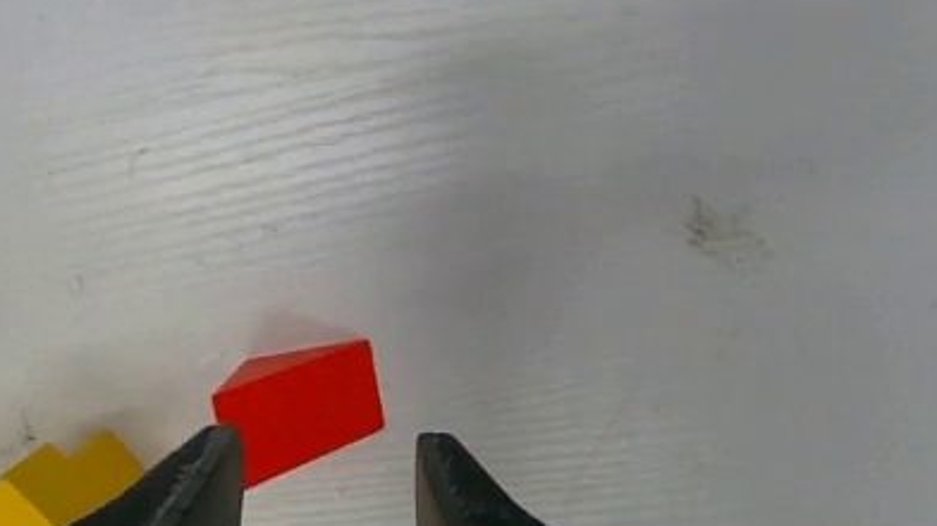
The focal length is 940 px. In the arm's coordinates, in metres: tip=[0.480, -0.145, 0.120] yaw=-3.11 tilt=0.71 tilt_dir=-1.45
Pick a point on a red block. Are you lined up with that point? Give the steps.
Red block: pixel (302, 405)
Where the gripper would land if lowered straight down: (370, 343)
Error right in the picture ≈ -0.015 m
Error up in the picture ≈ -0.013 m
Picture right, in the arm's axes = (cos(yaw), sin(yaw)) = (cos(-3.11), sin(-3.11)) = (-1.000, -0.032)
Picture up, in the arm's axes = (-sin(yaw), cos(yaw)) = (0.032, -1.000)
Move = error right × picture right + error up × picture up = -0.015 × (-1.000, -0.032) + (-0.013) × (0.032, -1.000) = (0.015, 0.013) m
New position = tip + move = (0.480, -0.145) + (0.015, 0.013) = (0.495, -0.132) m
Length of the move = √(0.015² + 0.013²) = 0.01985 m
Lined up (within 0.02 m)? 0.01985 < 0.02, so yes
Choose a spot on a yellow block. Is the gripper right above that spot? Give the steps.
Yellow block: pixel (51, 488)
Where the gripper would land if lowered straight down: (370, 343)
Error right in the picture ≈ -0.074 m
Error up in the picture ≈ -0.031 m
Picture right, in the arm's axes = (cos(yaw), sin(yaw)) = (cos(-3.11), sin(-3.11)) = (-1.000, -0.032)
Picture up, in the arm's axes = (-sin(yaw), cos(yaw)) = (0.032, -1.000)
Move = error right × picture right + error up × picture up = -0.074 × (-1.000, -0.032) + (-0.031) × (0.032, -1.000) = (0.073, 0.033) m
New position = tip + move = (0.480, -0.145) + (0.073, 0.033) = (0.553, -0.112) m
Length of the move = √(0.073² + 0.033²) = 0.080 m
Lined up (within 0.02 m)? 0.080 ≥ 0.02, so no
